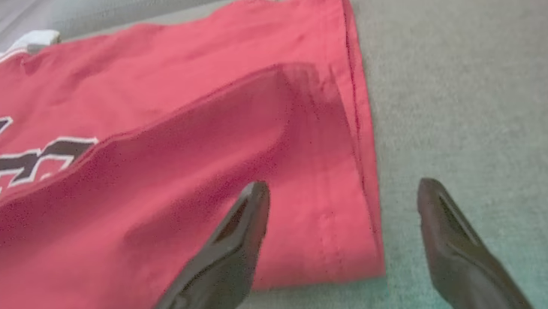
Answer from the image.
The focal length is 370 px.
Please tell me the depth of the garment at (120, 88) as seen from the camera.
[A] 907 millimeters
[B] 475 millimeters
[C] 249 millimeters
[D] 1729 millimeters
[C]

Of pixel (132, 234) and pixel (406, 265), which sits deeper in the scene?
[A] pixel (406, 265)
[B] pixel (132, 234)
[B]

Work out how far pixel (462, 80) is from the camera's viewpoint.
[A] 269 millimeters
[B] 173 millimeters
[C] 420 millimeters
[B]

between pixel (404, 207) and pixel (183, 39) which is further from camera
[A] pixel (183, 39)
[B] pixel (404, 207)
[A]

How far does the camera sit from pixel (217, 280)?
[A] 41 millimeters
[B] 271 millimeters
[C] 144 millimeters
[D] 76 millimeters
[D]

